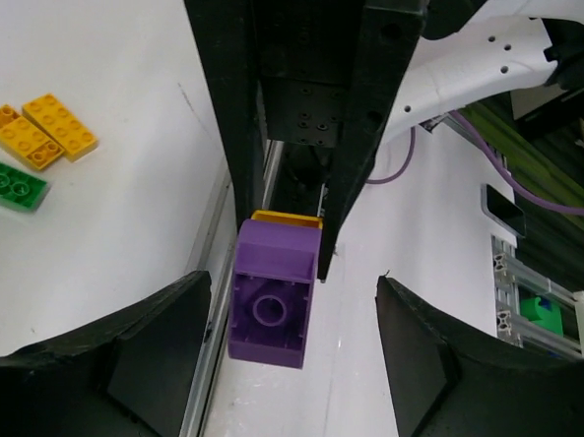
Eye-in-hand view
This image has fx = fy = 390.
Q1. What depth does the camera see the yellow brick near (46, 112) at (mm)? Number only.
A1. 378

Q2. left or right of the gripper, the yellow brick near (46, 112)?
A2. left

Q3. side-to-side offset of the green brick near (18, 191) from fingertips
Answer in mm. Number only. Use signs: + is right.
A3. -262

Q4. Project the fingertip-to-green brick near (18, 191) vector onto the approach axis: how long is it (mm)? Number only.
A4. 175

